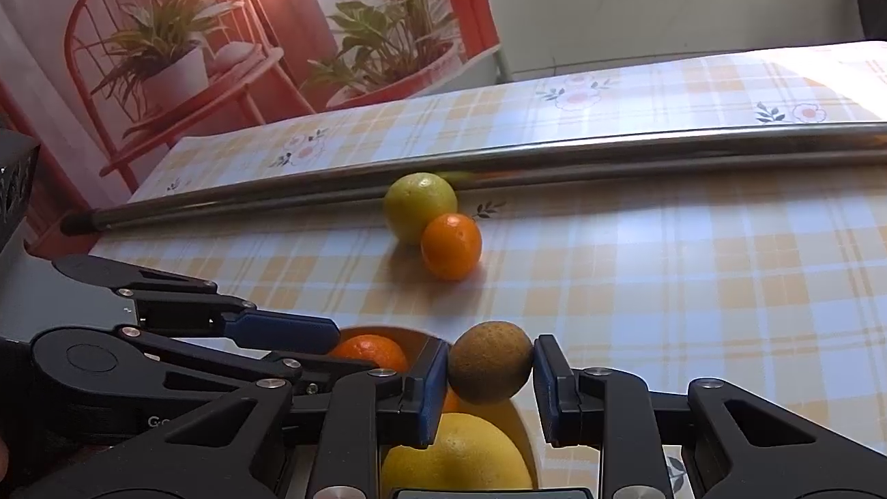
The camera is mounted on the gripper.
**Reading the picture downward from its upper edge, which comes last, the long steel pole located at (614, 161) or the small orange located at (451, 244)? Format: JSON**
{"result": "the small orange"}

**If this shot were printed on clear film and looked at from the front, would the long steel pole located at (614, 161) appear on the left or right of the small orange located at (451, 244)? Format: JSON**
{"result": "right"}

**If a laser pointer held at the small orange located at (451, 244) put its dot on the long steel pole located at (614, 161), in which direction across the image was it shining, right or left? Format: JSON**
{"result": "right"}

